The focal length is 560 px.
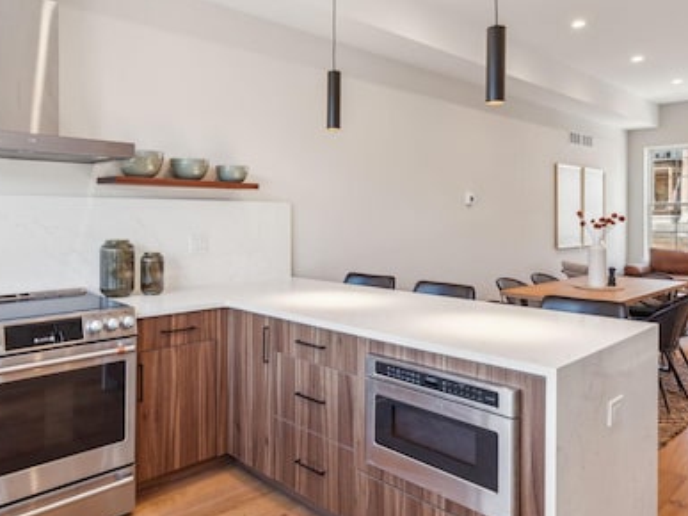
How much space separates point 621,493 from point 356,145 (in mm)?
3163

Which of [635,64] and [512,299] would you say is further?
[635,64]

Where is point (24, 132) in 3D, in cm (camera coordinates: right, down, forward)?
(-147, -58, 247)

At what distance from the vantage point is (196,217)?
3.43 meters

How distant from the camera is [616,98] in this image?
292 inches

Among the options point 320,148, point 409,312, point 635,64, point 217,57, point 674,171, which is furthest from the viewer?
point 674,171

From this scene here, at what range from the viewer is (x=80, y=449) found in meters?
2.40

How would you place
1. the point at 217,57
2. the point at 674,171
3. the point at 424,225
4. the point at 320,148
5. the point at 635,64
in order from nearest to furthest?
the point at 217,57 → the point at 320,148 → the point at 424,225 → the point at 635,64 → the point at 674,171

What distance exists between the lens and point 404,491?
7.09 feet

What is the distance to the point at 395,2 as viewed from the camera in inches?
163

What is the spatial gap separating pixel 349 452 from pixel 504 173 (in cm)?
467

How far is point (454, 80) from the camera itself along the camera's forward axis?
5.57m

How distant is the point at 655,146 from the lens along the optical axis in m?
8.87

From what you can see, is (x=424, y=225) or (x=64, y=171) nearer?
(x=64, y=171)

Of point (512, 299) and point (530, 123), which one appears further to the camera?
point (530, 123)

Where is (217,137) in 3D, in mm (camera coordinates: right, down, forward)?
(-831, -791, 3592)

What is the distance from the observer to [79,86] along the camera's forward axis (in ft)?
9.71

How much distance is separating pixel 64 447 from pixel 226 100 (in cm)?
227

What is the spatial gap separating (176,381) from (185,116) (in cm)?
164

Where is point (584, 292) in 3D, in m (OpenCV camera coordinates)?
(1.94, 0.27, 4.70)

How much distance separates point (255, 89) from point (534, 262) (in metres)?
4.39

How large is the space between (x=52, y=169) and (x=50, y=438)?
1368mm

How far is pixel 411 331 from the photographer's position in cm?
215
